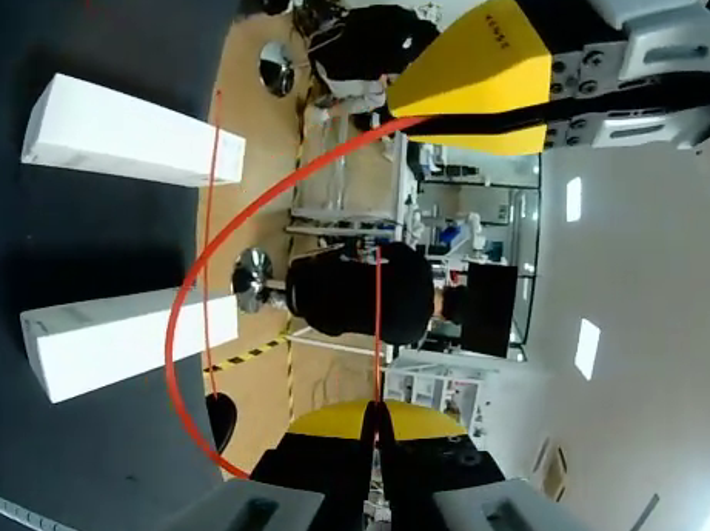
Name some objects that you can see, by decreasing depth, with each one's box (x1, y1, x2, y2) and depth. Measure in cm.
- white shelf: [383, 369, 484, 437]; 427.6 cm
- round metal stool: [231, 248, 273, 314]; 173.6 cm
- round metal stool: [259, 42, 296, 97]; 160.0 cm

